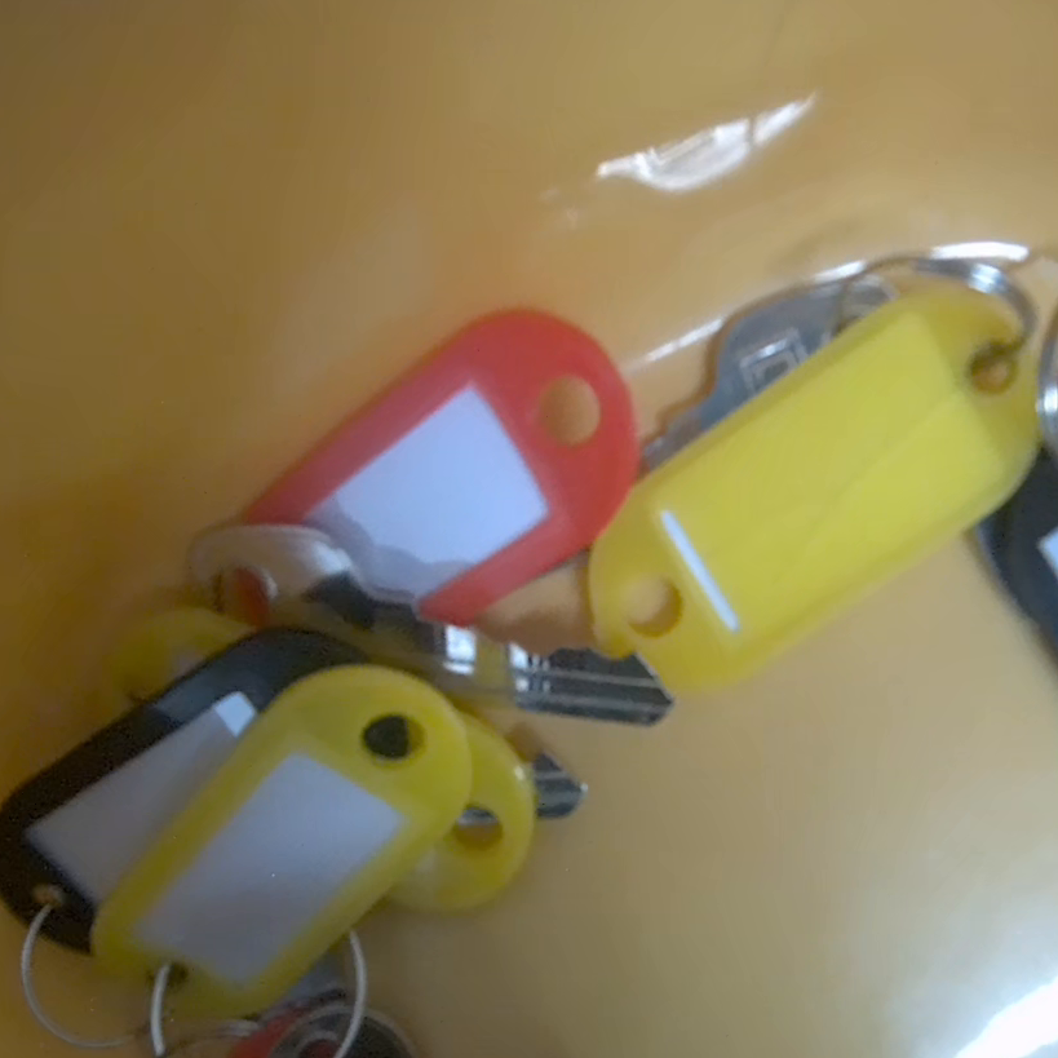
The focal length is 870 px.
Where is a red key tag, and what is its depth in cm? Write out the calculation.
Position in the image: (474, 476)
Endpoints: (359, 570), (614, 366)
Size in the image = √((614 - 359)² + (570 - 366)²) = 327 px
Physical size ≈ 3.2 cm
Distance from the camera = focal length × physical size / size in the image = 870 × 3.2 / 327 = 8.5 cm
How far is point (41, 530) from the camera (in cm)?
8.9
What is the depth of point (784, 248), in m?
0.087
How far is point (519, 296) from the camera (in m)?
0.089
